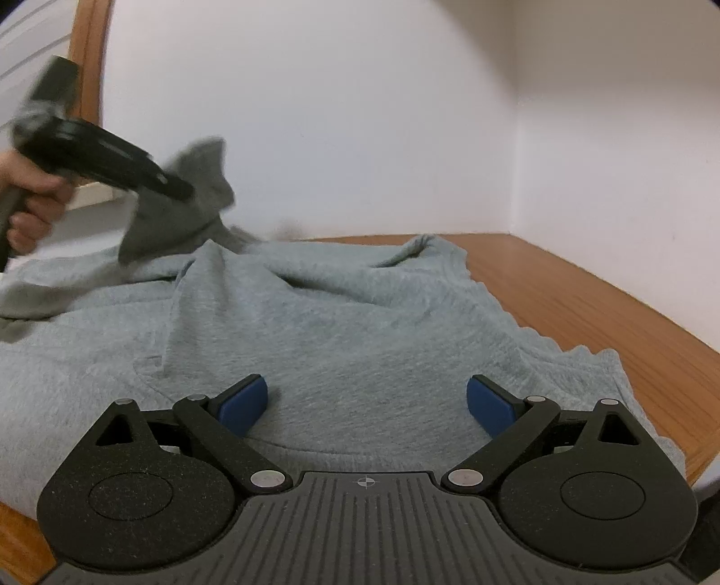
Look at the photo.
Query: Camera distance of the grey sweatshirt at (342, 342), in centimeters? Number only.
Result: 16.8
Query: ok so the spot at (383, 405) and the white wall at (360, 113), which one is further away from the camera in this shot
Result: white wall at (360, 113)
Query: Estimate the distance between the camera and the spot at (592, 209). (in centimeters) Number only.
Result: 33.4
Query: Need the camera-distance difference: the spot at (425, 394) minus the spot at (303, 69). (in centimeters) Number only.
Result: -19.2
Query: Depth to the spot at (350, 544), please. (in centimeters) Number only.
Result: 3.9
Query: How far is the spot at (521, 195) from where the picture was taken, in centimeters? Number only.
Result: 45.7
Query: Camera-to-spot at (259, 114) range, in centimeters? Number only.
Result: 34.1
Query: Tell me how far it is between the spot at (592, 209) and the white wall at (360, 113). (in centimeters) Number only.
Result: 32.1
